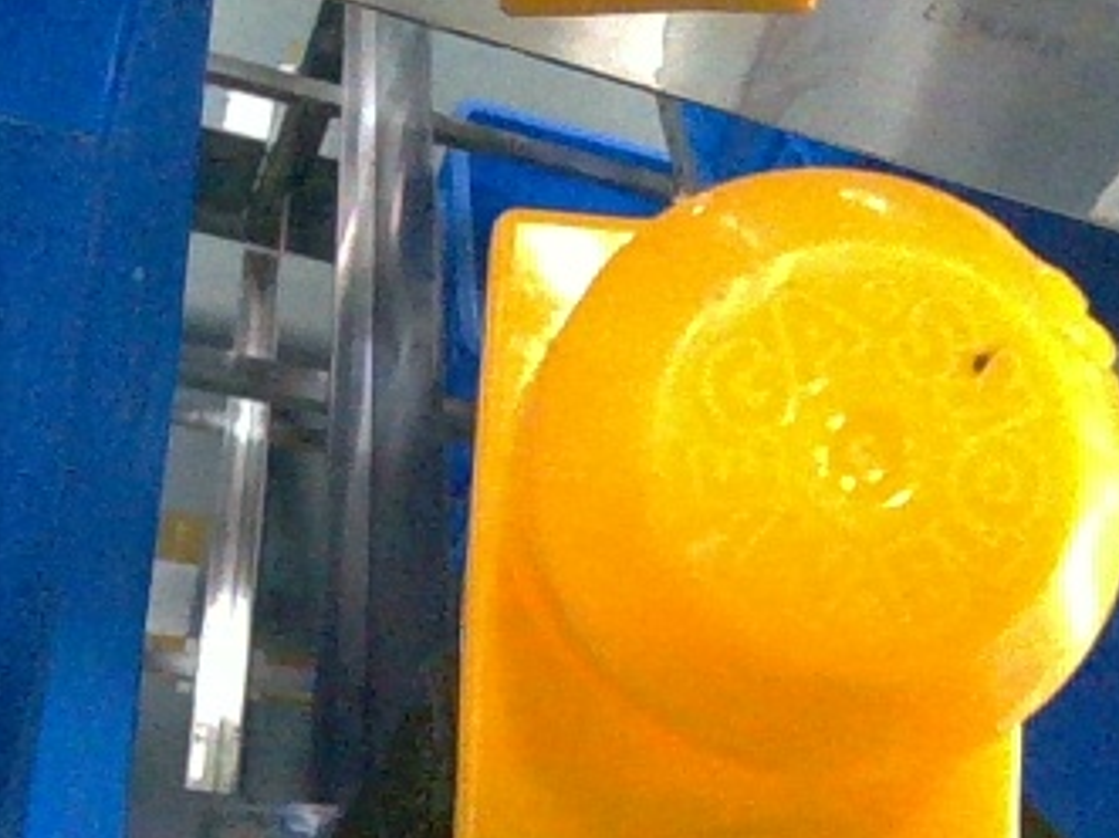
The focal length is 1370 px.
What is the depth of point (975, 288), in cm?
6.4
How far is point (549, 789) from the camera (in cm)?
6.9
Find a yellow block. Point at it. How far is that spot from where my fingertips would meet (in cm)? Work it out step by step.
Where the fingertips would meet: pixel (658, 760), depth ≈ 10.0 cm
Yellow block: pixel (850, 491), depth ≈ 5.9 cm
Forward = object depth − fingertip depth = 5.9 − 10.0 = -4.1 cm
Right of the fingertips ≈ 0.5 cm
Down from the fingertips ≈ -2.1 cm
Total distance = √(forward² + right² + down²) = √((-4.1)² + 0.5² + (-2.1)²) = 4.6 cm
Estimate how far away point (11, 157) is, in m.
0.53
